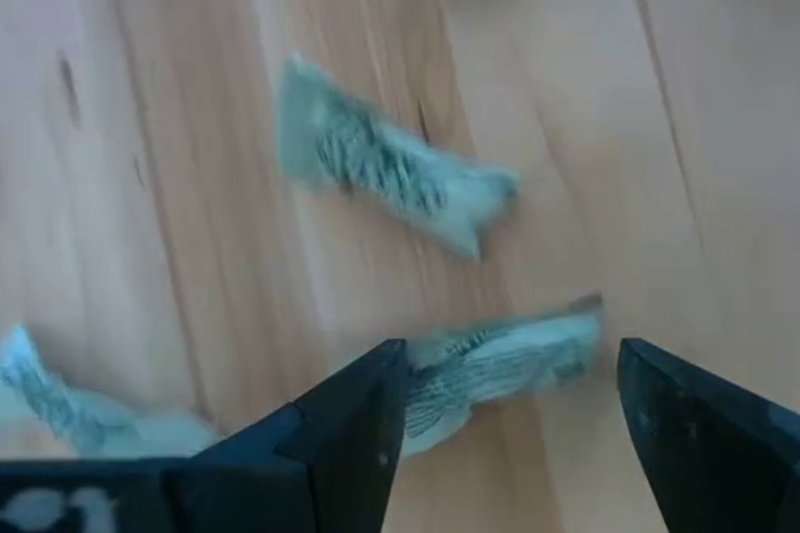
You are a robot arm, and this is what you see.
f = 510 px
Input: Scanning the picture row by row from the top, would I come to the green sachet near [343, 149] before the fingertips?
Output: Yes.
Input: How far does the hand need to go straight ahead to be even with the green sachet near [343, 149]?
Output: 0.6 inches.
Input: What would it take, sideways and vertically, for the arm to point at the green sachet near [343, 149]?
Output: Left: 1.5 inches, up: 1.7 inches.
